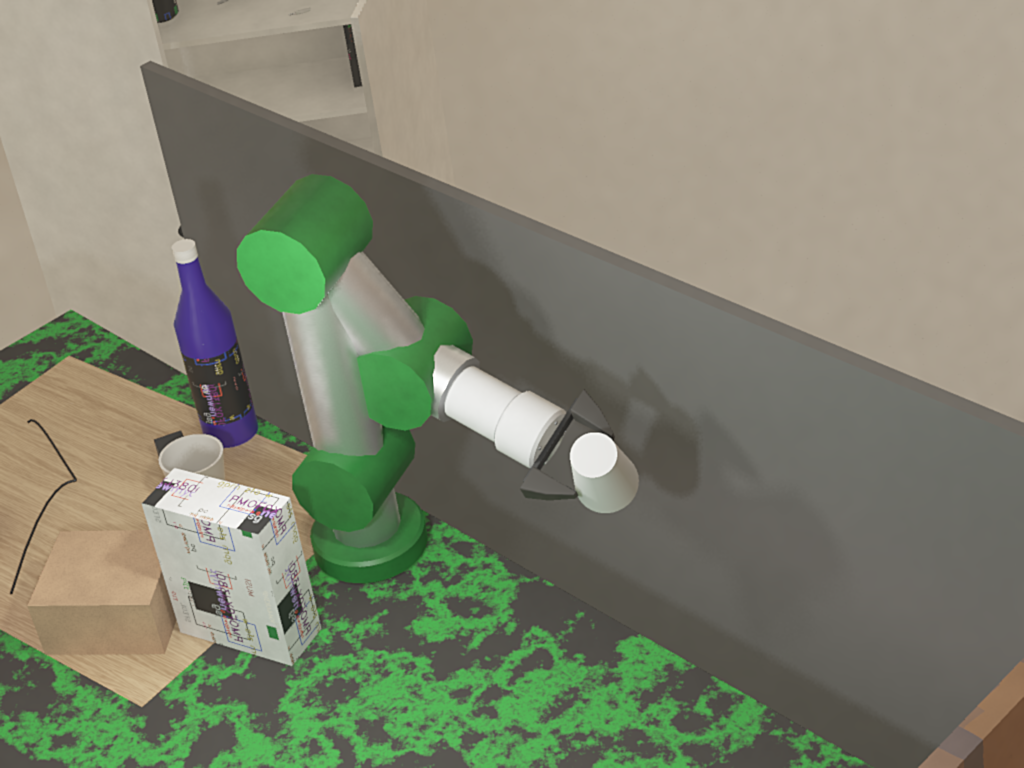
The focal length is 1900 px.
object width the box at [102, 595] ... 0.16 m
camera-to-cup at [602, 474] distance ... 2.07 m
